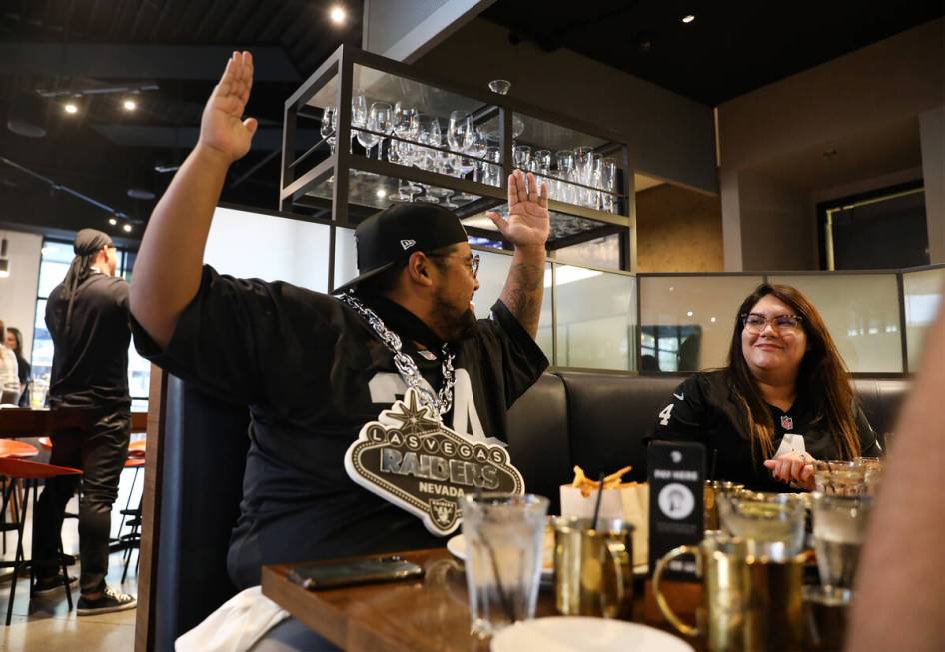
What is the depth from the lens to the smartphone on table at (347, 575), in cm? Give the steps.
Edges: (290, 580), (419, 565)
Physical size across the view ≈ 15.6 cm
Size in the image = √((419 - 290)² + (580 - 565)²) = 130 px
Focal length ≈ 680 px
Depth = focal length × physical size / size in the image = 680 × 15.6 / 130 = 81.6 cm
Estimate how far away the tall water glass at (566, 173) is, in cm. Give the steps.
Edges: (566, 150), (568, 203)
Physical size across the view ≈ 29.7 cm
Size in the image = √((568 - 566)² + (203 - 150)²) = 53 px
Depth = focal length × physical size / size in the image = 680 × 29.7 / 53 = 381.1 cm
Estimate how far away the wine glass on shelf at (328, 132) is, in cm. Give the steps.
Edges: (331, 106), (330, 153)
Physical size across the view ≈ 21.5 cm
Size in the image = √((331 - 330)² + (153 - 106)²) = 47 px
Depth = focal length × physical size / size in the image = 680 × 21.5 / 47 = 311.1 cm
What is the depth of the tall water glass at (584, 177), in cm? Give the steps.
Edges: (585, 148), (585, 205)
Physical size across the view ≈ 32.2 cm
Size in the image = 205 - 148 = 57 px
Depth = focal length × physical size / size in the image = 680 × 32.2 / 57 = 384.1 cm
